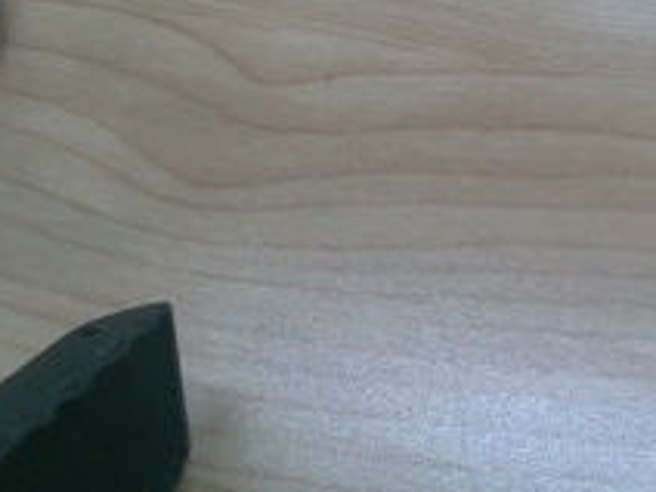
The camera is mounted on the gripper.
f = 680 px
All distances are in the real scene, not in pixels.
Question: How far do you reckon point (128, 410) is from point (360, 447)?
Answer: 3.6 cm

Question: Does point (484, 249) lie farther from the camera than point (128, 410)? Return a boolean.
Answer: true

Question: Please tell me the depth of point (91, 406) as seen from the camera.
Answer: 7.0 cm

